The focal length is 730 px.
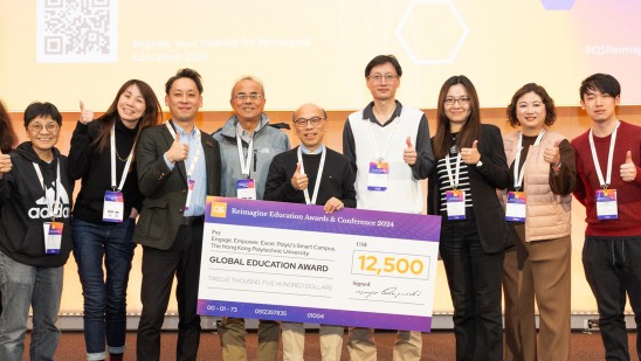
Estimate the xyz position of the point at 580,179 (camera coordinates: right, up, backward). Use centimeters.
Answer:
(142, 1, -401)

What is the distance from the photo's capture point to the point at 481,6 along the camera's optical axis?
224 inches

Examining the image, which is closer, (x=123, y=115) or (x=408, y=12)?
(x=123, y=115)

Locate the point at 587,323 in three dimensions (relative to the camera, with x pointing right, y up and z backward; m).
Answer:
(2.16, -1.15, -5.90)

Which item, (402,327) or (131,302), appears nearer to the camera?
(402,327)

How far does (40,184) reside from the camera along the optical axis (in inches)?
140

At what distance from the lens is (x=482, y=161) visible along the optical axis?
11.8ft

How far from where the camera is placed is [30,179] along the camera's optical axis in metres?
3.53

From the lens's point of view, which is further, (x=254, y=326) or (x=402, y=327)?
(x=254, y=326)

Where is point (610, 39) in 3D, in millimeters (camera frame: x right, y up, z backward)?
(2220, 1084, -5671)

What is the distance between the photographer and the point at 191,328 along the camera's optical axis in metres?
3.69

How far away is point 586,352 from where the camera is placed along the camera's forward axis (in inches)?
198

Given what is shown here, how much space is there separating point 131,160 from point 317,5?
255cm

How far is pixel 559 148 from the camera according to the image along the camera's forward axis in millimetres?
3833

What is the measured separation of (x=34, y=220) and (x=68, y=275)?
2.82m

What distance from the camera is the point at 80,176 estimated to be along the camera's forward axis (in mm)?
3729

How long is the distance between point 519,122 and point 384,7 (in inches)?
82.9

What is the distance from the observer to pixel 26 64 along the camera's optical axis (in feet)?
18.8

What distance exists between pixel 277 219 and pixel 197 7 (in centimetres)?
273

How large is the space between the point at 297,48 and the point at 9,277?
3.01 metres

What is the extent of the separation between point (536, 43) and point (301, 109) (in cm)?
270
